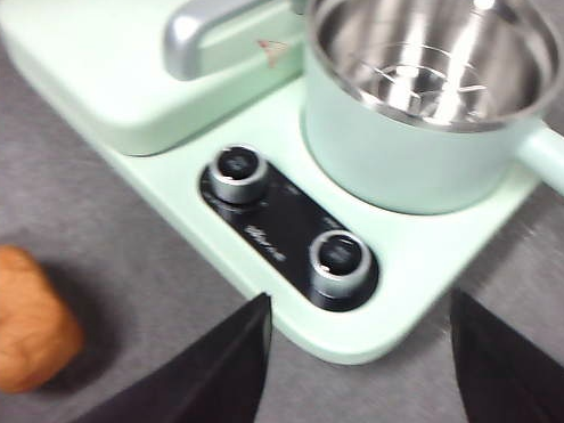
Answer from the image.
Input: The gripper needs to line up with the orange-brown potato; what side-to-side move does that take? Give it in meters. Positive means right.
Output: -0.169
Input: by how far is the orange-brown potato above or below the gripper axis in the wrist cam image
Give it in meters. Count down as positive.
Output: +0.097
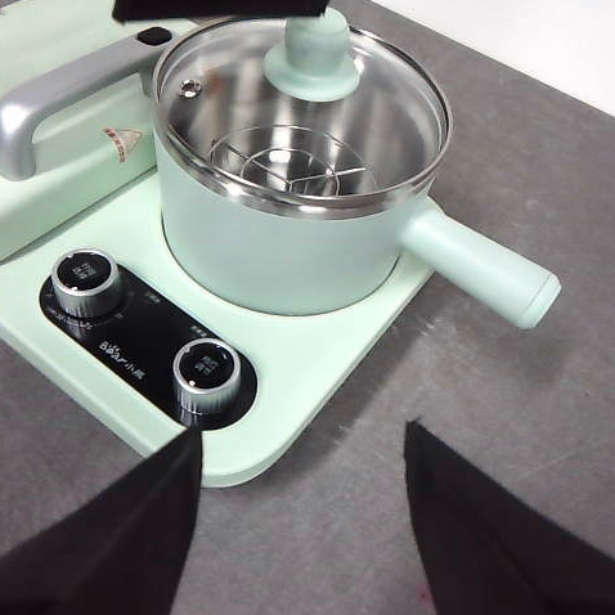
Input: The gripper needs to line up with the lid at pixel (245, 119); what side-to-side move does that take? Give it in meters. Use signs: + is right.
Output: -0.035
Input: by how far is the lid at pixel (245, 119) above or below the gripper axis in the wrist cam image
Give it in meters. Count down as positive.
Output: -0.050
